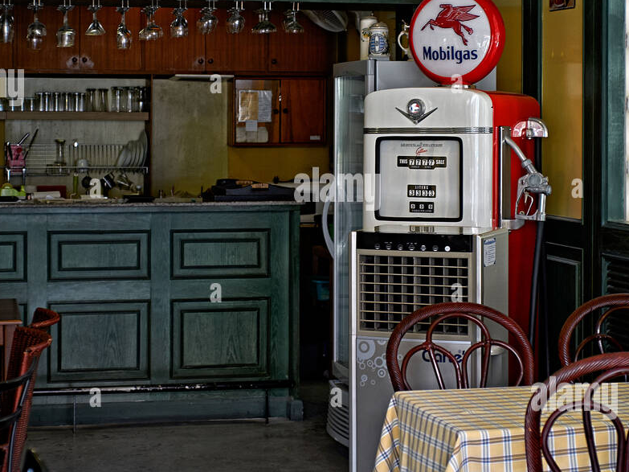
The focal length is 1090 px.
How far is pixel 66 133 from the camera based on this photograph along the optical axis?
9784 mm

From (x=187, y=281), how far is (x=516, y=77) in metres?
2.13

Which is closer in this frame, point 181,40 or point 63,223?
point 63,223

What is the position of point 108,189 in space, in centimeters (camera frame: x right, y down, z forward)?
(-149, -34, 790)

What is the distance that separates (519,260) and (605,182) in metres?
0.56

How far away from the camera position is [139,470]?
17.2 ft

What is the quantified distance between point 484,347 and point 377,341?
826 millimetres

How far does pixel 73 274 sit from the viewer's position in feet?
19.9

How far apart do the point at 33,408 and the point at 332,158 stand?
4.90m

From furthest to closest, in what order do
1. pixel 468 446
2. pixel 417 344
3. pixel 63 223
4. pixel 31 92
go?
pixel 31 92, pixel 63 223, pixel 417 344, pixel 468 446

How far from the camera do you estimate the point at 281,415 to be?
6296 millimetres

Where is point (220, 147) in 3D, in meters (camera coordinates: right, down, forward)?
(-0.86, -0.81, 10.02)

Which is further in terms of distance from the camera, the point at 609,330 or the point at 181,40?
the point at 181,40

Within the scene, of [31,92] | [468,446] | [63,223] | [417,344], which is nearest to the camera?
[468,446]

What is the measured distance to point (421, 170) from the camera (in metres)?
4.28

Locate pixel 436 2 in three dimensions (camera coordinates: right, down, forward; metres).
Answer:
(0.53, -1.02, 4.75)

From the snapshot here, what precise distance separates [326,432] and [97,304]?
4.77ft

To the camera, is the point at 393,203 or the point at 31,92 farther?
the point at 31,92

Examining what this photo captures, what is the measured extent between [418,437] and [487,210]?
154cm

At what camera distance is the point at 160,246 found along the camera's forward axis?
6.13 m

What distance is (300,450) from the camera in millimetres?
5598

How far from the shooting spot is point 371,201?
4358 mm

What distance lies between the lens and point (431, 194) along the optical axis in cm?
425
